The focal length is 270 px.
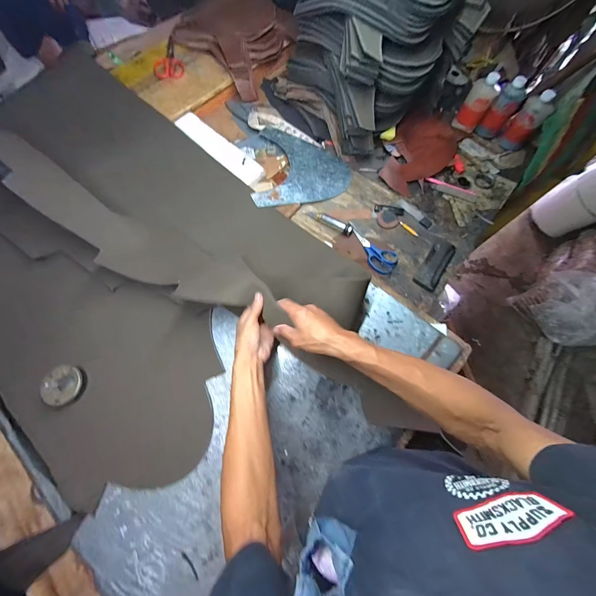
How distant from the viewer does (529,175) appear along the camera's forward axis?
2.629ft

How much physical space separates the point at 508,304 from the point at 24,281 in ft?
6.536

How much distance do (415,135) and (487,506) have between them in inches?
35.89

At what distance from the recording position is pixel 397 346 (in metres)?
0.582

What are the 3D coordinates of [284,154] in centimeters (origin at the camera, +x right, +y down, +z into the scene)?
(-4.2, -43.5, 81.2)

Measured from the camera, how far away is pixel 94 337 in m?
0.587

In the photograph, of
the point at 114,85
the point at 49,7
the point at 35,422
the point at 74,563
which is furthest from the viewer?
the point at 49,7

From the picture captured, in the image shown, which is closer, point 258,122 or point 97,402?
point 97,402

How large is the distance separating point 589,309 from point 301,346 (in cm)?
159.4

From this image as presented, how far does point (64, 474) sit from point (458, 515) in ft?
2.117

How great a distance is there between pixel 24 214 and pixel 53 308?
0.728 feet

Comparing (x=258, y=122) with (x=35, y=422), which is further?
(x=258, y=122)

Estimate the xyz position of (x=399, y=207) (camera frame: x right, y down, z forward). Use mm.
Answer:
(283, -252, 745)

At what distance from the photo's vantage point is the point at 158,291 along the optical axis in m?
0.645

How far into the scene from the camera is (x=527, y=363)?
1.400m

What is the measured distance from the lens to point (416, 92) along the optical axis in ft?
2.378

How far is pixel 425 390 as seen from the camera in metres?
0.368

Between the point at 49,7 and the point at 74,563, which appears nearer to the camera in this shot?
the point at 74,563

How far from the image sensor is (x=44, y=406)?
52.2 centimetres

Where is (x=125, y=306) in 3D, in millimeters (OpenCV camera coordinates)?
(-403, 21, 624)

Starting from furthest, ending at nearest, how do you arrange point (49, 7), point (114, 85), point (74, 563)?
1. point (49, 7)
2. point (114, 85)
3. point (74, 563)

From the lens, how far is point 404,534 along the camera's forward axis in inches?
9.99

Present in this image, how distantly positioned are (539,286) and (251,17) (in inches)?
69.34
